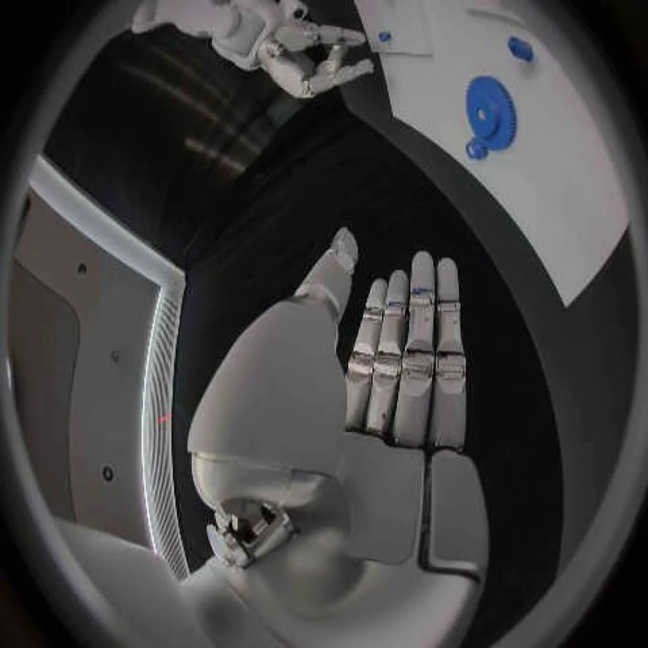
From this vantage point, how far off is pixel x=173, y=272, in centimetres? A rough figure will do.
=> roughly 127 centimetres
I need the actual distance from pixel x=177, y=293 to pixel x=173, y=272, not the on-screen one. Report lengths in centimetres. A rough figure will do.
=> roughly 18 centimetres
Looking at this photo, is pixel x=172, y=389 farther from the camera than pixel x=181, y=304?
=> no
depth check: pixel x=170, y=377 vs pixel x=177, y=293, which is farther
=> pixel x=177, y=293
In three-dimensional space, how far apart are pixel x=170, y=377 and pixel x=181, y=304, in centimetres? A rough figure will do.
=> roughly 54 centimetres
